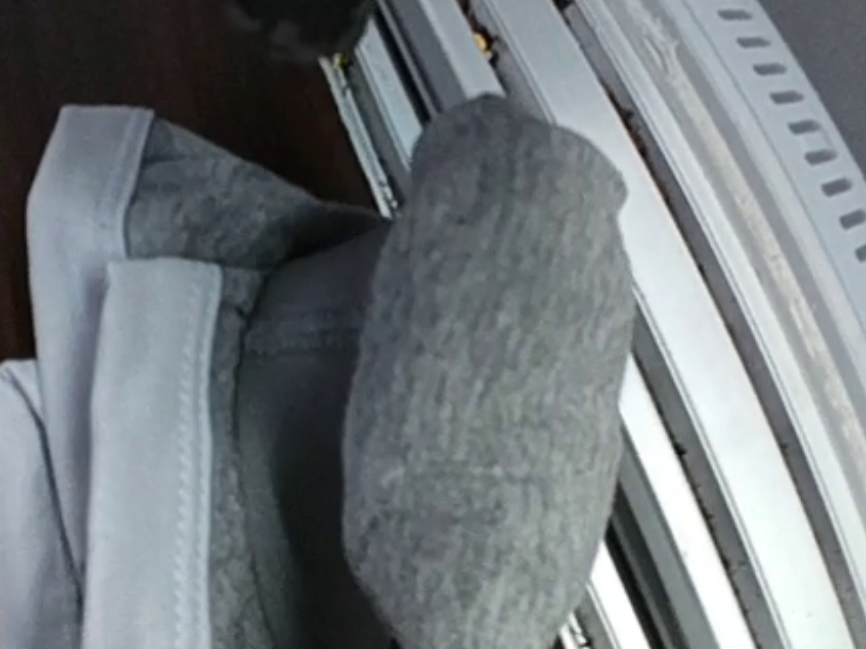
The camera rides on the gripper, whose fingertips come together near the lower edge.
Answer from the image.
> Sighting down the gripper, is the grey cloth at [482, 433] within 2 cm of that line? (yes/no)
no
